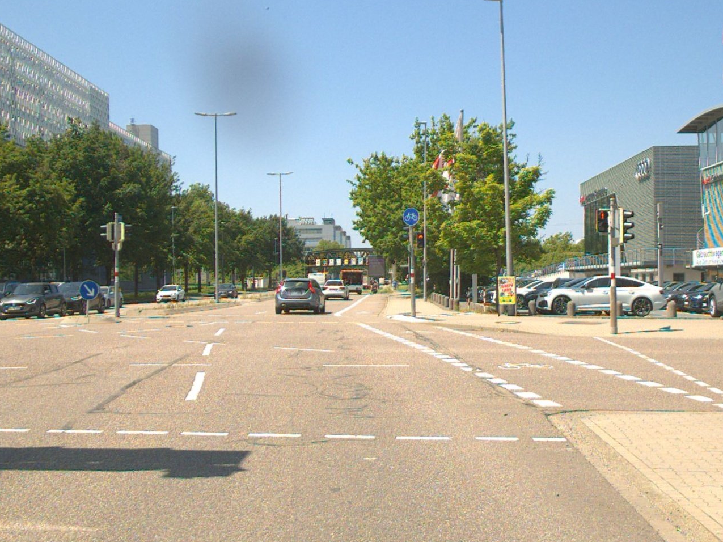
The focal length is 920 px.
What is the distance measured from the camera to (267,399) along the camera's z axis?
10883 mm

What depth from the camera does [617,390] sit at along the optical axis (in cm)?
1155

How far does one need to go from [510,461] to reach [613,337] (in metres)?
14.4

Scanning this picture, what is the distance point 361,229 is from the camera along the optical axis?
7749 cm

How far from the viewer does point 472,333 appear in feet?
75.4

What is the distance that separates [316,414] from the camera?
9729 mm

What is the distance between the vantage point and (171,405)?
34.2 feet

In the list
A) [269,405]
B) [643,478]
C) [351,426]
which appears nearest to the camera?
[643,478]

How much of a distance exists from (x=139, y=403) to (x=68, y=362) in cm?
554

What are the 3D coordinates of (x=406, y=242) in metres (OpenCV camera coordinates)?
(2.88, -1.74, 57.95)

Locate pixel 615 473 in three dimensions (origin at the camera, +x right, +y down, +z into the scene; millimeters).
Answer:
(1954, 1483, 6953)

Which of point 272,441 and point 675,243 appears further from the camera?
point 675,243

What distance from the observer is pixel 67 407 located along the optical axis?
10.3 meters

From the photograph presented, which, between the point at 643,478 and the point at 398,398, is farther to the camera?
the point at 398,398

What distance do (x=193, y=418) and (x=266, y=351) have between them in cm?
813

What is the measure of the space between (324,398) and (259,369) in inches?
140

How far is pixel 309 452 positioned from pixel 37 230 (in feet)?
209

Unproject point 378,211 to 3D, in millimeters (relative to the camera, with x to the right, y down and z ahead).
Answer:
(1211, -3932, 63819)

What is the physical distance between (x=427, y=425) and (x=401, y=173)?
189 feet

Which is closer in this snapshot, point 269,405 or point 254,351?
point 269,405

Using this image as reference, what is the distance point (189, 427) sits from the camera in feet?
29.2

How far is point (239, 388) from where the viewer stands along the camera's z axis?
12000mm

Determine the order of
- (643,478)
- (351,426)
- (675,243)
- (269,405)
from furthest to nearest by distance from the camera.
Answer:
(675,243) > (269,405) > (351,426) > (643,478)
